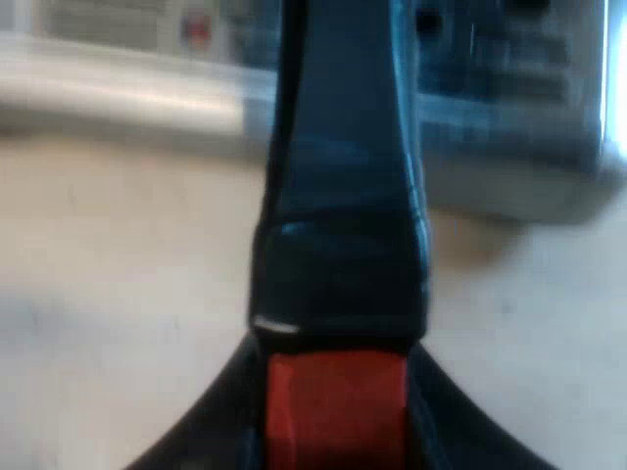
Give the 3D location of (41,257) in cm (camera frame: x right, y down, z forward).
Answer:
(-11.3, 0.5, 24.3)

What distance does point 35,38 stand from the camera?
0.677 ft

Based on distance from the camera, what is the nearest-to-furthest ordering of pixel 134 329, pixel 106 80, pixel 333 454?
1. pixel 333 454
2. pixel 106 80
3. pixel 134 329

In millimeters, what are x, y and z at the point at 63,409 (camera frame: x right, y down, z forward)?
(-98, 62, 229)

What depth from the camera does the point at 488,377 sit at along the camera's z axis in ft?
0.795

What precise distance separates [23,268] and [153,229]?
0.173 feet

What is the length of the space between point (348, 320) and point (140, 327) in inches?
6.52

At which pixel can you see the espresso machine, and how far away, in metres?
(509, 118), 0.208 metres

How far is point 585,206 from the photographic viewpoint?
22.7cm

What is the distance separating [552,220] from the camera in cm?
24.1

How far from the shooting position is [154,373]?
23.5cm

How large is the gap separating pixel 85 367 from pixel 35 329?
0.99 inches

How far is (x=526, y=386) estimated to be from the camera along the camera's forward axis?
0.796 feet

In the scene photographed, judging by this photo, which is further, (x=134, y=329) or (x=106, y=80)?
(x=134, y=329)

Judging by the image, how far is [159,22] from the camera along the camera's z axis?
21.0 centimetres

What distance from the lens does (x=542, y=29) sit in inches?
8.64

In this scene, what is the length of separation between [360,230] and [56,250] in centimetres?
18.5

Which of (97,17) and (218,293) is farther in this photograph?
(218,293)
